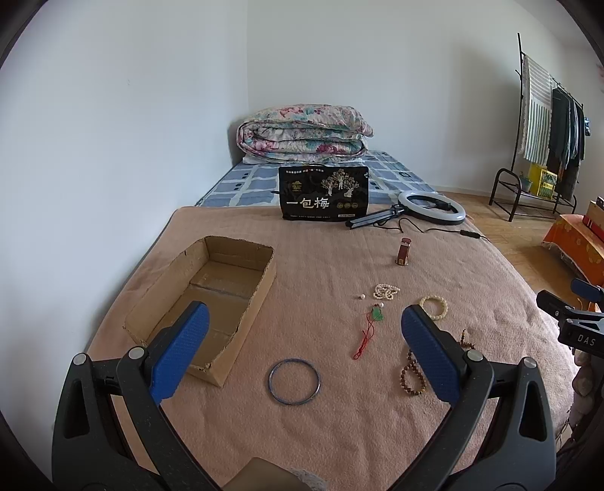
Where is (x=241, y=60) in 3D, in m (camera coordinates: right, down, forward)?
(-0.401, -1.158, 1.156)

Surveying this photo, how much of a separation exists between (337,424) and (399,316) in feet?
0.682

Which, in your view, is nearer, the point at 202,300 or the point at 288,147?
the point at 202,300

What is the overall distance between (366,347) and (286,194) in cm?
42.8

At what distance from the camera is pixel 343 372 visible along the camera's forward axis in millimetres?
275

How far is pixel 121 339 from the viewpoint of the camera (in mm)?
284

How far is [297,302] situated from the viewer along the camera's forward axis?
390mm

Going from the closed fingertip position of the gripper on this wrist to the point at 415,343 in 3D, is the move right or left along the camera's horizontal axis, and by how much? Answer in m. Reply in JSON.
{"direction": "right", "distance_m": 0.051}

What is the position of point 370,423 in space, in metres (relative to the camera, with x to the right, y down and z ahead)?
(0.082, 0.226, 0.209)

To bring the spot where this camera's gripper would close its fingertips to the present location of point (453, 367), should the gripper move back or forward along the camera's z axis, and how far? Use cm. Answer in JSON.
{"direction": "back", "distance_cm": 7.2}

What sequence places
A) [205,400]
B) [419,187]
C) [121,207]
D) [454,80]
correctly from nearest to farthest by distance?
[205,400]
[121,207]
[419,187]
[454,80]

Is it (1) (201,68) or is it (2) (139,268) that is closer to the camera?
(2) (139,268)

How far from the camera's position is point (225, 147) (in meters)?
1.089

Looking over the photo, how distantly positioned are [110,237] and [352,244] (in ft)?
1.826

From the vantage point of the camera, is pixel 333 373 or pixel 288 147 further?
pixel 288 147

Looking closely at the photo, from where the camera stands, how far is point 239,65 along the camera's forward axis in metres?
1.142

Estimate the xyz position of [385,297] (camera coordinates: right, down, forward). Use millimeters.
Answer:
(149, 107, 390)

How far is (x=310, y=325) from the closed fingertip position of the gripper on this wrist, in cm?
24.0

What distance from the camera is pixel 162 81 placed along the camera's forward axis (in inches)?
18.47

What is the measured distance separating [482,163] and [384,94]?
1.165 meters

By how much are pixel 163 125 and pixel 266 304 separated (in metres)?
0.586

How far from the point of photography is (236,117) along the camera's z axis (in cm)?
123.6

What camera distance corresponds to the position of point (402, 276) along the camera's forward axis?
438 millimetres

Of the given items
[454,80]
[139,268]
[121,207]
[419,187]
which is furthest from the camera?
[454,80]

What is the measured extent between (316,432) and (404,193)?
76.3 centimetres

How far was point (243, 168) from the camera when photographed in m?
1.187

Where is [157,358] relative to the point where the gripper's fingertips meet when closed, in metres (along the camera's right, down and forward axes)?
(-0.052, 0.009, -0.067)
